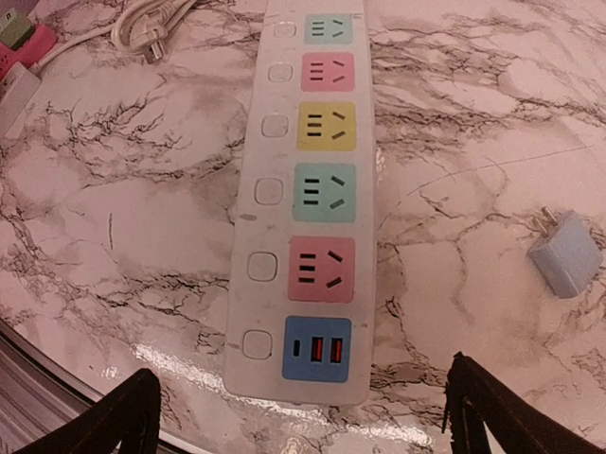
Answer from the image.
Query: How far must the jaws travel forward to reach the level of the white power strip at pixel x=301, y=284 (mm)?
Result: 75 millimetres
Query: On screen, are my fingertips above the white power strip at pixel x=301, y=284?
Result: no
